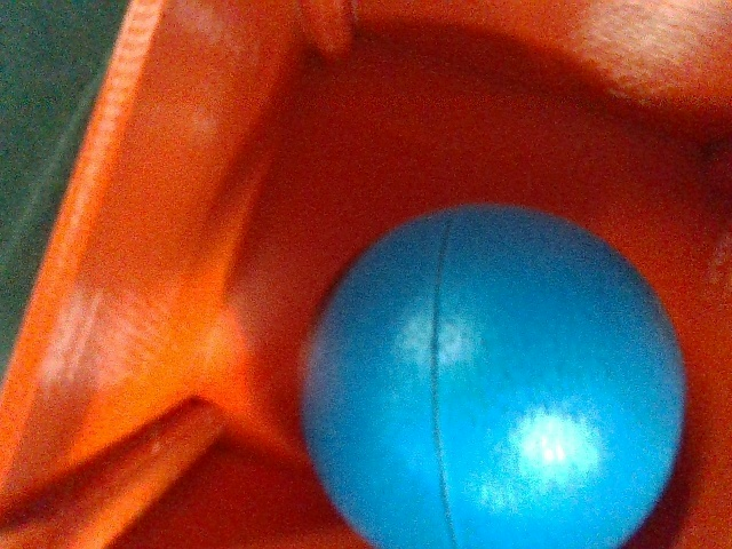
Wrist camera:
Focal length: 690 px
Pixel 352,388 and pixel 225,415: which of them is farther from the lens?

Pixel 225,415.

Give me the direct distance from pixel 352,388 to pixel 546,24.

2.8 inches.

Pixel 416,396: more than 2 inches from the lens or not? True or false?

True.

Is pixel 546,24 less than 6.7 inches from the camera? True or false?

True.

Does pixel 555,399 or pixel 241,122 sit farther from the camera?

Pixel 241,122.

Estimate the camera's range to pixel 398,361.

3.7 inches.

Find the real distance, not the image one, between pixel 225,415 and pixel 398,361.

2.7 inches.

